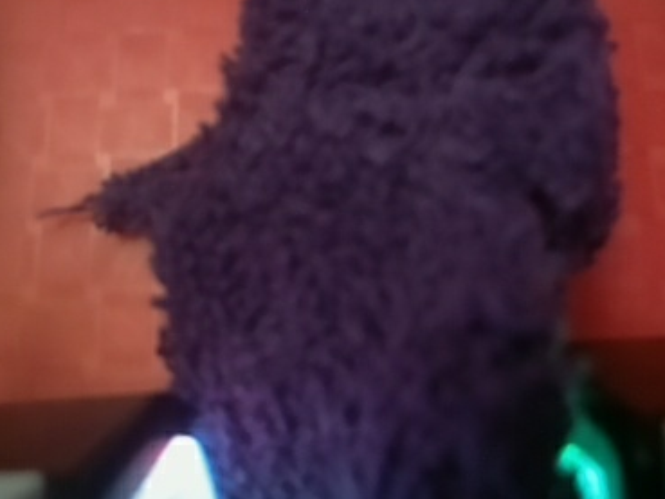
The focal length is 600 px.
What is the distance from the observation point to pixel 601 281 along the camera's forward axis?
71 millimetres

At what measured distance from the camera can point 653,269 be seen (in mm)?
70

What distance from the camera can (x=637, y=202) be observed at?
7.1cm

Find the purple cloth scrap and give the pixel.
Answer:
[400, 235]

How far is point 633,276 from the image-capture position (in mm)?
70
